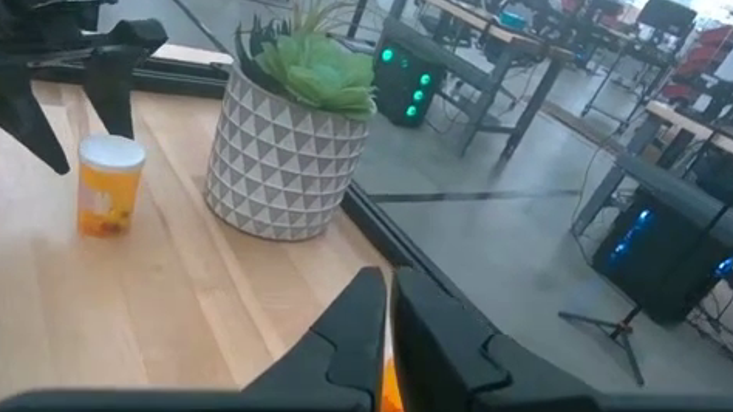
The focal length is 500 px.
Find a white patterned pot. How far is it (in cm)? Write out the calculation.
Location: (288, 146)
Opposite edges: (215, 137), (342, 193)
Apparent span = √((342 - 215)² + (193 - 137)²) = 139 px
True span ≈ 12.1 cm
Depth = focal length × true span / apparent span = 500 × 12.1 / 139 = 43.5 cm
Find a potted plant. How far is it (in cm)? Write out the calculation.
Location: (299, 107)
Opposite edges: (271, 237), (320, 2)
Apparent span = √((320 - 271)² + (237 - 2)²) = 240 px
True span ≈ 20.2 cm
Depth = focal length × true span / apparent span = 500 × 20.2 / 240 = 42.1 cm
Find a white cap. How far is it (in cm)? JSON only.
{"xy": [107, 152], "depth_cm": 35.7}
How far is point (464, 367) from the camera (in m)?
0.065
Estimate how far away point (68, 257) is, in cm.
34.9
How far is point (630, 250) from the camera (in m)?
2.754
